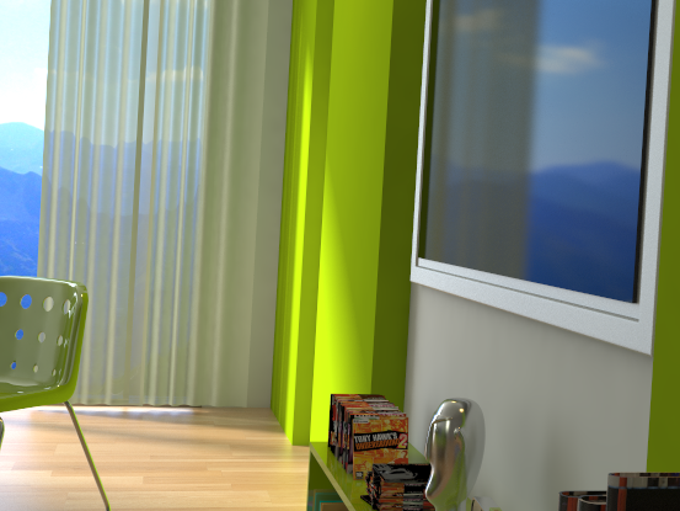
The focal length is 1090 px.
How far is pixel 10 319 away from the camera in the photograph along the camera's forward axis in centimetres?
359

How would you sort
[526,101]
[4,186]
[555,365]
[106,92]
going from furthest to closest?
[4,186], [106,92], [526,101], [555,365]

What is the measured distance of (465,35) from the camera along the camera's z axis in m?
2.63

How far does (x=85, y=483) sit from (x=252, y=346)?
1.72 m

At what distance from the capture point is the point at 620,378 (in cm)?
174

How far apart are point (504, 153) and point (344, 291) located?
4.86ft

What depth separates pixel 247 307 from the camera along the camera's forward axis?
5.48 meters

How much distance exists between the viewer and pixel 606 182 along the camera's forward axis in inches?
68.9

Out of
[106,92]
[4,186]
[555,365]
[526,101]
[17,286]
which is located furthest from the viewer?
[4,186]

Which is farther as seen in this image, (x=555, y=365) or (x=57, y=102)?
(x=57, y=102)

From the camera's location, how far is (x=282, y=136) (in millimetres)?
5607

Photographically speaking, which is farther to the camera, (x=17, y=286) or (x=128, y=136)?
(x=128, y=136)

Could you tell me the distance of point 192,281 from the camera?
5.47m

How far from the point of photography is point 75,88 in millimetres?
5331

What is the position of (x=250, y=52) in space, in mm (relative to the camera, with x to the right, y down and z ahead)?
(-439, -1002, 5434)

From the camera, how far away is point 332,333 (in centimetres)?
389

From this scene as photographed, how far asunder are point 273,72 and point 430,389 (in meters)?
3.02

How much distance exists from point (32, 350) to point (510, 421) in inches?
72.3

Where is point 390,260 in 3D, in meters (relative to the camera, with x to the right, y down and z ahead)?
(0.15, 0.01, 3.18)

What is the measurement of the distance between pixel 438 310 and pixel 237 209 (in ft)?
8.92

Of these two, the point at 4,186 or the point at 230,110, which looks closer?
the point at 230,110

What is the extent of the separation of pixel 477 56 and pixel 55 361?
5.62ft

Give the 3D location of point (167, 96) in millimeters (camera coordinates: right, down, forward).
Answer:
(-831, -771, 5382)
